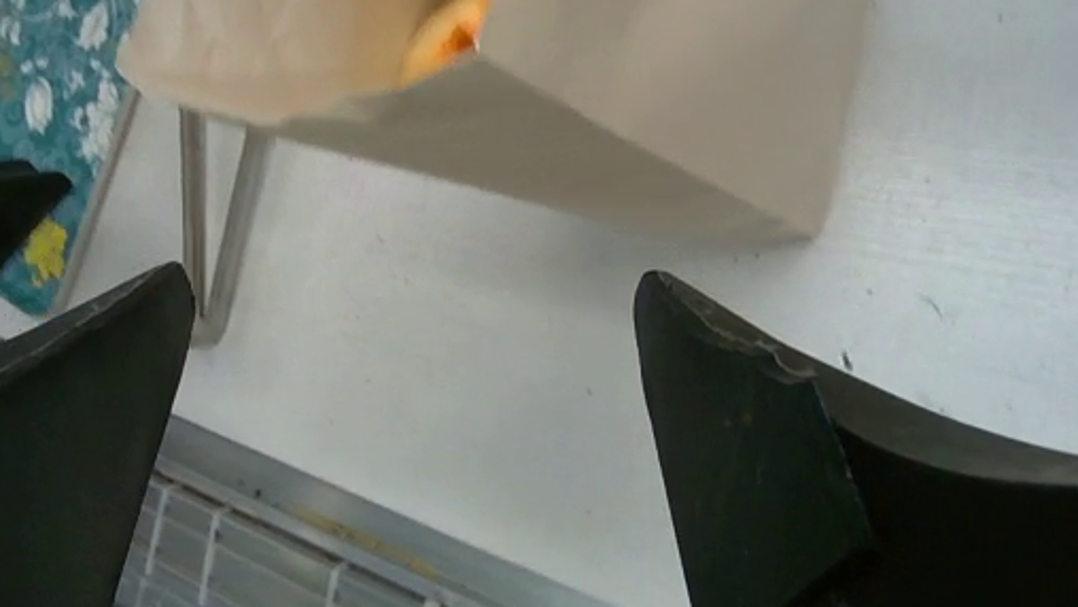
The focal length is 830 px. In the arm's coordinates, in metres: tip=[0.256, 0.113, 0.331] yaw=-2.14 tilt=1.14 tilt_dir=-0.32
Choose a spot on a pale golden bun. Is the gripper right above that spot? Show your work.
Pale golden bun: pixel (453, 28)
Spot straight below the gripper: (729, 328)
Offset right in the image ≈ -0.052 m
Offset up in the image ≈ 0.098 m
Image right, in the arm's axes = (cos(yaw), sin(yaw)) = (cos(-2.14), sin(-2.14)) = (-0.539, -0.842)
Image up, in the arm's axes = (-sin(yaw), cos(yaw)) = (0.842, -0.539)
Move = offset right * image right + offset up * image up = -0.052 * (-0.539, -0.842) + 0.098 * (0.842, -0.539) = (0.111, -0.009) m
Goal = tip + move = (0.256, 0.113) + (0.111, -0.009) = (0.367, 0.104) m
Length of the move = sqrt(0.111^2 + (-0.009)^2) = 0.111 m
Lined up (within 0.02 m)? 0.111 >= 0.02, so no
